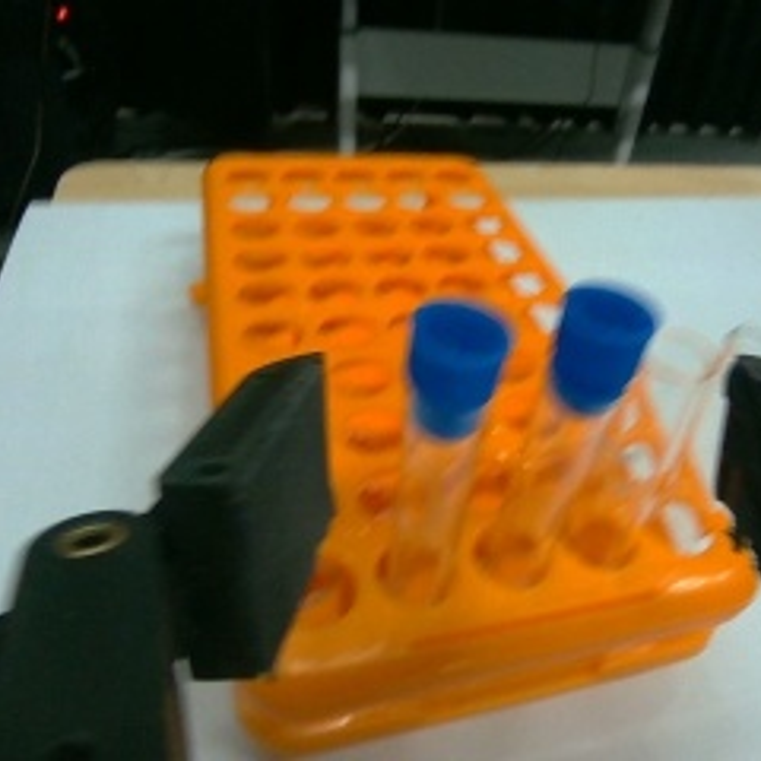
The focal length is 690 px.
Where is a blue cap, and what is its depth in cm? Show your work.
Position in the image: (461, 337)
Endpoints: (459, 302), (459, 435)
Apparent span = 435 − 302 = 133 px
Real span ≈ 2.2 cm
Distance = focal length × real span / apparent span = 690 × 2.2 / 133 = 11.4 cm
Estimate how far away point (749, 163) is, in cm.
230.3
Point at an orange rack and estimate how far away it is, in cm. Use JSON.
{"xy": [356, 236], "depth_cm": 26.4}
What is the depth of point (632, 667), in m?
0.177
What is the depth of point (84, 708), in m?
0.047
